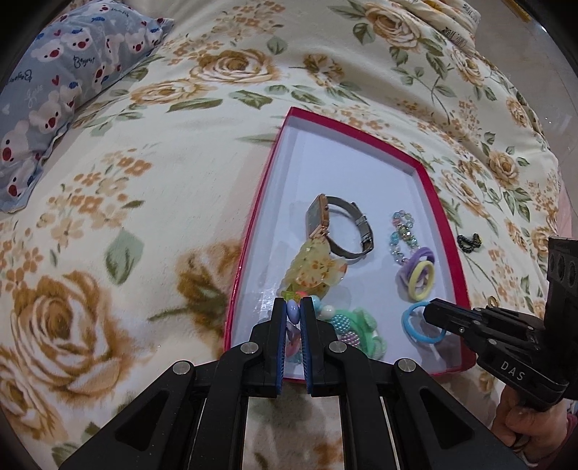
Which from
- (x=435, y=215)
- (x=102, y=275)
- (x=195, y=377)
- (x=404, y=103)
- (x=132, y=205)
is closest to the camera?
(x=195, y=377)

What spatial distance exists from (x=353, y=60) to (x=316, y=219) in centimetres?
45.9

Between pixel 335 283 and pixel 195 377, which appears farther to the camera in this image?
pixel 335 283

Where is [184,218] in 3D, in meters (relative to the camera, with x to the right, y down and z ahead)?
(-0.093, -0.025, 0.174)

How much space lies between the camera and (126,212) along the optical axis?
166mm

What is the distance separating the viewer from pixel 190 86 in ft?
0.999

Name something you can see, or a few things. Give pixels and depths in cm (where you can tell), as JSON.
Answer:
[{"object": "white floor", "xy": [361, 163], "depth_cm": 26.8}, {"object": "watch", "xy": [340, 224], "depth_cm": 19.9}, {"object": "blue hair tie", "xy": [412, 322]}, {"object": "gold ring", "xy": [492, 301]}, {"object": "black bead bracelet", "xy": [469, 243]}, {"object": "blue bear-print pillow", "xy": [61, 90]}]

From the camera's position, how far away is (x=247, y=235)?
0.139 m

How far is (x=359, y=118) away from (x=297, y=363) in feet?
1.405

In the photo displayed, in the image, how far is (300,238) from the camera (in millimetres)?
179

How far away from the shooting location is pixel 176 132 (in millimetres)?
233

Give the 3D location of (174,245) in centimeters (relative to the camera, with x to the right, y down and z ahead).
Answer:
(-9.5, -0.2, 16.1)

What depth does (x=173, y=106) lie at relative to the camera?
26.6 cm

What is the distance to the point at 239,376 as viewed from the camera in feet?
0.206

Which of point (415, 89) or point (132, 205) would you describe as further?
point (415, 89)

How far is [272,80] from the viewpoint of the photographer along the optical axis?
359mm

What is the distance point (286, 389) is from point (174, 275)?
4.42 inches

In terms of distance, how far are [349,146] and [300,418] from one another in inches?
12.13
